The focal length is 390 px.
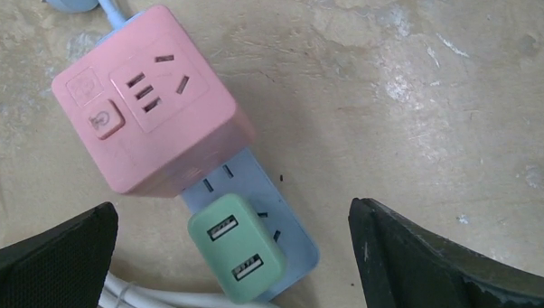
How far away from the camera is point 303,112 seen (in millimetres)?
233

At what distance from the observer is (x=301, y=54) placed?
238mm

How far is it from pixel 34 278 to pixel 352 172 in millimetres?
171

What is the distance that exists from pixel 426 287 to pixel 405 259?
0.45 inches

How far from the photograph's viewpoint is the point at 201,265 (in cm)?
22.5

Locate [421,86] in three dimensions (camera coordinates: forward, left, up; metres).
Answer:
(0.229, -0.088, 0.040)

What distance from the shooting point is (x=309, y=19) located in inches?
9.48

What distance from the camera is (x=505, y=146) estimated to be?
8.65 inches

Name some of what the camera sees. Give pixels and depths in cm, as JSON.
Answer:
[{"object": "pink socket cube", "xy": [143, 112], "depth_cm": 14.9}]

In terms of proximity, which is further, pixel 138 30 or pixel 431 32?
pixel 431 32

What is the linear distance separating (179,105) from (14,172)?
0.17m

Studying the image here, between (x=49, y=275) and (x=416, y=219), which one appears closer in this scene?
(x=49, y=275)

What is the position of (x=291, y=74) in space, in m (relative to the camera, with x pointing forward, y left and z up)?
(0.237, -0.012, 0.049)

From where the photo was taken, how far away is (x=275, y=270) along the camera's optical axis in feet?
0.49

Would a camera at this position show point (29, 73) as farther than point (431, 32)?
Yes

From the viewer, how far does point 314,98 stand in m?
0.23

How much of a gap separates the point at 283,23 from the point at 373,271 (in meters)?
0.17

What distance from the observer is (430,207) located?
21.9cm
